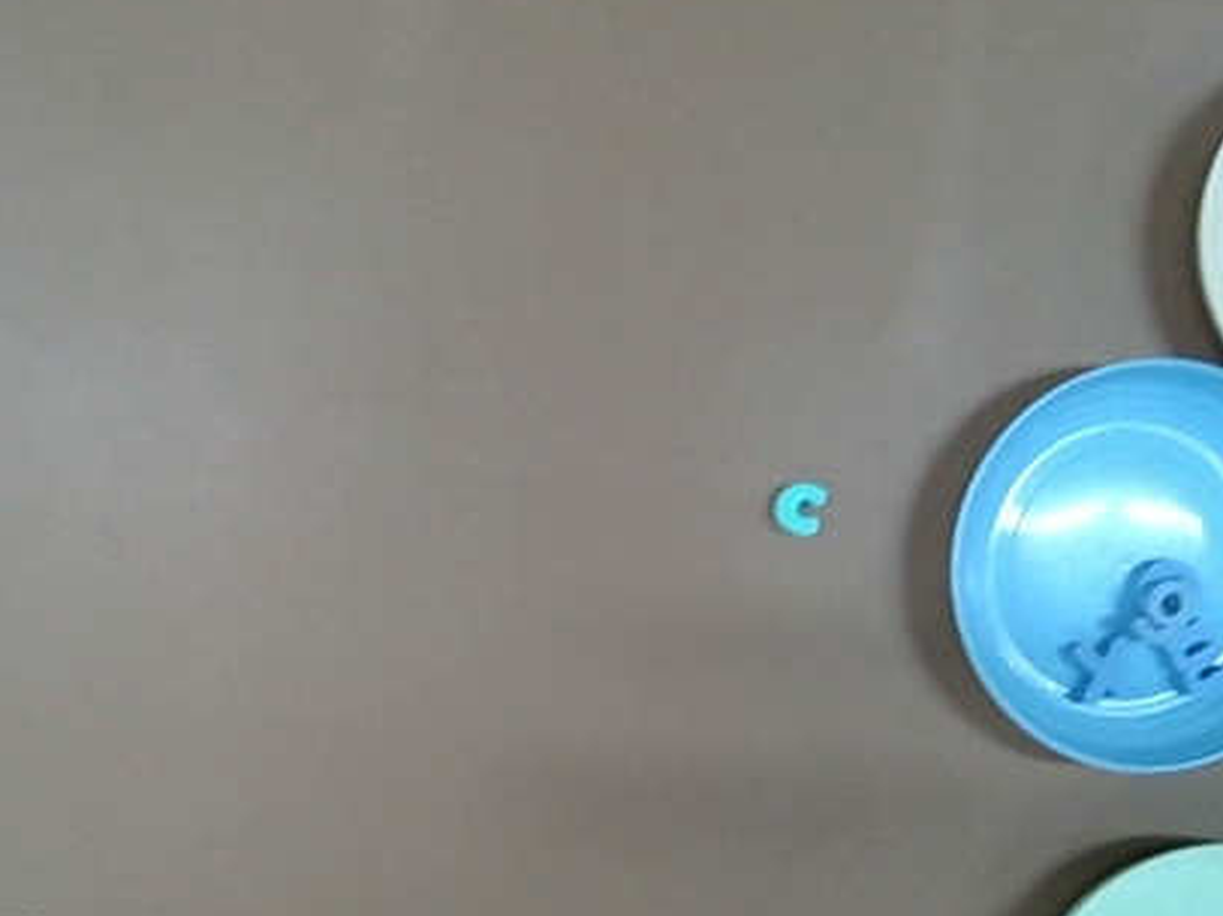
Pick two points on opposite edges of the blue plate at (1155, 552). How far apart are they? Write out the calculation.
Actual size ≈ 19.9 cm
Edge pixels: (1153, 360), (1153, 769)
Size in the image = 769 - 360 = 409 px
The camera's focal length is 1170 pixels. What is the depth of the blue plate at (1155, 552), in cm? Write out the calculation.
Distance = focal length · actual size / size in the image = 1170 · 19.9 / 409 = 56.9 cm
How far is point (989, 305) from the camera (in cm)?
57.5
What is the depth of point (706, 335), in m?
0.570
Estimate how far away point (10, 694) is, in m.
0.564
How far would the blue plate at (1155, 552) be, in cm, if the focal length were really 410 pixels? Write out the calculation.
Distance = focal length · actual size / size in the image = 410 · 19.9 / 409 = 19.9 cm
